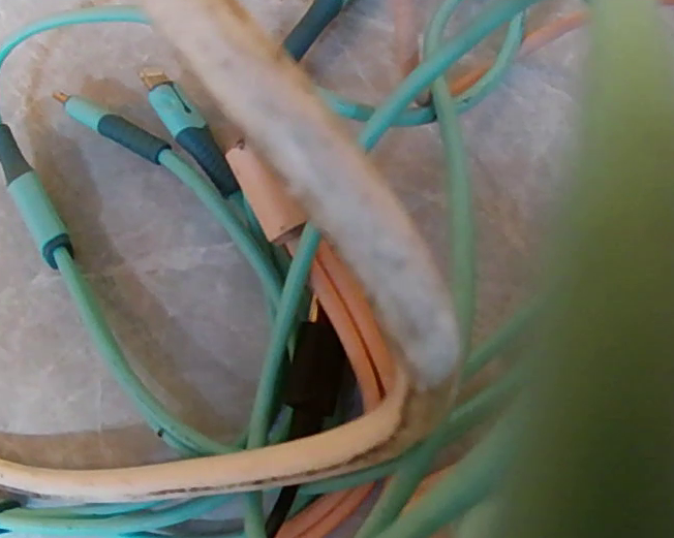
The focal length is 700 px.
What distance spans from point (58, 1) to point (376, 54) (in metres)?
0.098

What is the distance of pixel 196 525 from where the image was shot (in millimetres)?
139

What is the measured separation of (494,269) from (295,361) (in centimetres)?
4.4

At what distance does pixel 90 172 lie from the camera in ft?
0.531

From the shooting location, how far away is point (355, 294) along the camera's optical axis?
131mm

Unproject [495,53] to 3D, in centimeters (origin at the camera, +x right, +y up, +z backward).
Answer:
(3.4, 4.9, -14.7)

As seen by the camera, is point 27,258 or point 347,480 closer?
point 347,480

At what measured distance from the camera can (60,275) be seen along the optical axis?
0.522 ft

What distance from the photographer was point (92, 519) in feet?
0.448

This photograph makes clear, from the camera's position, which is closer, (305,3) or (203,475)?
(203,475)

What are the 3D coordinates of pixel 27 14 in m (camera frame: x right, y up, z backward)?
(-0.093, 0.078, -0.178)

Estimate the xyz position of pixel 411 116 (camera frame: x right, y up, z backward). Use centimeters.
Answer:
(1.5, 3.3, -14.7)

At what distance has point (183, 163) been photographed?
14.8 cm

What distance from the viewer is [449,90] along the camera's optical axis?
0.147 m

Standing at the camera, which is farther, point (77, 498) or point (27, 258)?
point (27, 258)

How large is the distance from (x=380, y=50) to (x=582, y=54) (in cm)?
4.5

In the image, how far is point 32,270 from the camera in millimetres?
161

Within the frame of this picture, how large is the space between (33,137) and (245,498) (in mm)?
109

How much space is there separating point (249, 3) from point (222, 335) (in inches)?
3.21

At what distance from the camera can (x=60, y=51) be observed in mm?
172

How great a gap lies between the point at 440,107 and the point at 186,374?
3.11 inches
